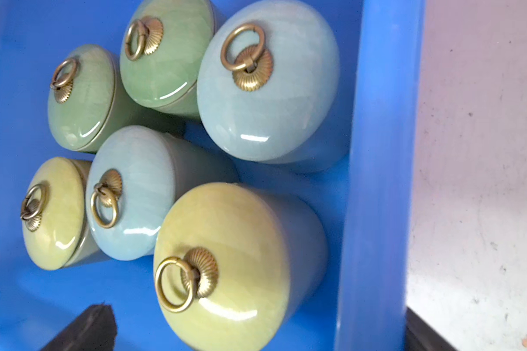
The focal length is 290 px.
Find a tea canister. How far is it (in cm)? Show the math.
Location: (239, 253)
Edges: (171, 208), (292, 314)
Apparent size = sqrt((292 - 171)^2 + (314 - 208)^2) = 161 px
Physical size: about 7.9 cm
Distance from the camera = focal length * physical size / apparent size = 290 * 7.9 / 161 = 14.2 cm
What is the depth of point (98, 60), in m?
0.219
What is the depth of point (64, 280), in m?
0.233
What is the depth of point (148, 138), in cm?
19.1
